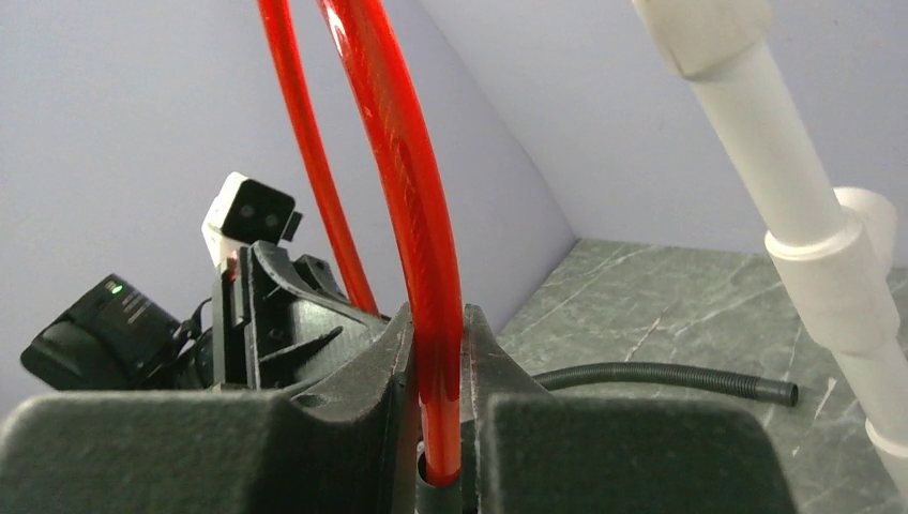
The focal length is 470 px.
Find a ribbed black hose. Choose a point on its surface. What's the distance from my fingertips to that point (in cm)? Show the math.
Where the fingertips would meet: at (444, 313), depth ≈ 14.9 cm
Ribbed black hose: at (745, 386), depth ≈ 48.8 cm
Ahead = object depth - fingertip depth = 48.8 - 14.9 = 33.9 cm
Right of the fingertips ≈ 30.6 cm
Down from the fingertips ≈ 12.0 cm
Straight-line distance = √(ahead² + right² + down²) = √(33.9² + 30.6² + 12.0²) = 47.2 cm
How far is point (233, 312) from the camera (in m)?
0.263
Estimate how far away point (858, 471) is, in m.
0.394
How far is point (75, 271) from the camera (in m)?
0.609
